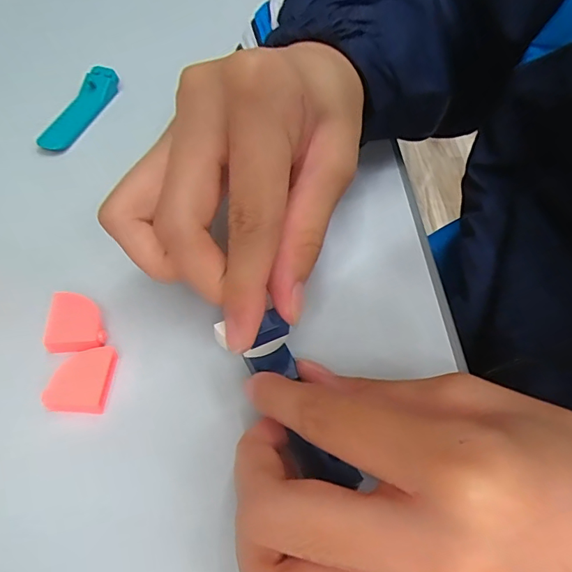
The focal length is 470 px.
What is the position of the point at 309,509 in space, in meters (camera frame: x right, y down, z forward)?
(0.006, 0.056, 0.117)

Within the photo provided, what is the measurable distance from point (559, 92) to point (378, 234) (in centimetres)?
12.4

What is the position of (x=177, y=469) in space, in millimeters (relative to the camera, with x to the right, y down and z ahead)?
(-38, 65, 164)

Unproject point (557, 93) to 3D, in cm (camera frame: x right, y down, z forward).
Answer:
(14.4, -10.2, 24.8)

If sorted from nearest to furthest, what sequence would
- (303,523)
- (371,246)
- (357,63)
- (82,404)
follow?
(303,523), (82,404), (357,63), (371,246)

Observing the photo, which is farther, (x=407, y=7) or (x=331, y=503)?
(x=407, y=7)

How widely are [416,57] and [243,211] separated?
14.1 centimetres

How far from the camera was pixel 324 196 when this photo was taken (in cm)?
17.0

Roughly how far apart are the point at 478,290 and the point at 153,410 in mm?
195

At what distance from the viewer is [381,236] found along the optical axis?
0.775 feet

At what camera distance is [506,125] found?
27.3 centimetres

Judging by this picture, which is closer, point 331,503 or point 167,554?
point 331,503

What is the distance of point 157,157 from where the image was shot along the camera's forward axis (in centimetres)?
16.8

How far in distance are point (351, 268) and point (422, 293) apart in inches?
1.33

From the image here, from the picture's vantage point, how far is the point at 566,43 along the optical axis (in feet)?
0.785

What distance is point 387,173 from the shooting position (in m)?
0.263

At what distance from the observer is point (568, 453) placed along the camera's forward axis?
118mm

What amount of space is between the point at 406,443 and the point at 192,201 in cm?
9.8

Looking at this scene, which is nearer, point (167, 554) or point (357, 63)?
point (167, 554)

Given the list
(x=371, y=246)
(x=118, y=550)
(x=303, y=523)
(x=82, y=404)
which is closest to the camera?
(x=303, y=523)

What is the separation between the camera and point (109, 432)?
169mm

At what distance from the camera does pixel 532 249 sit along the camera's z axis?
10.00 inches

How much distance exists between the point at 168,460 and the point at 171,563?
32 mm
